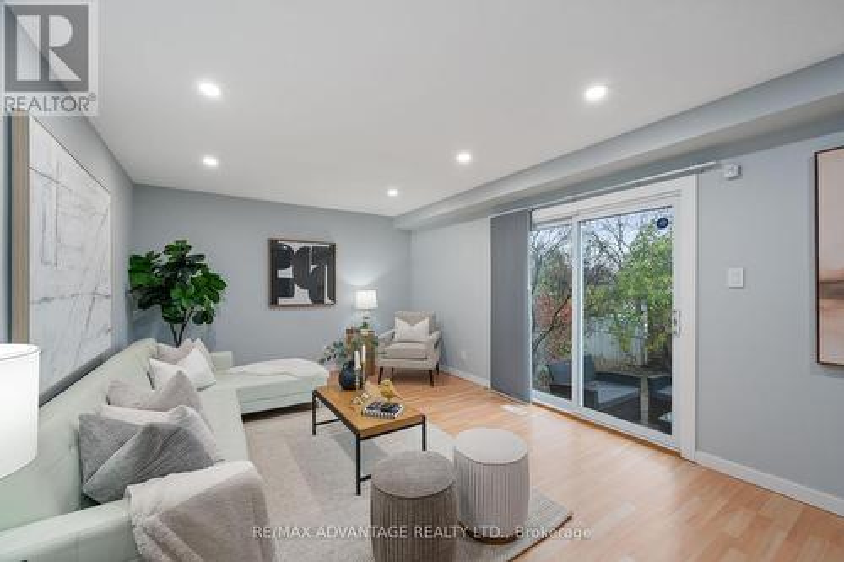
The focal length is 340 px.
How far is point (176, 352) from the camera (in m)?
3.001
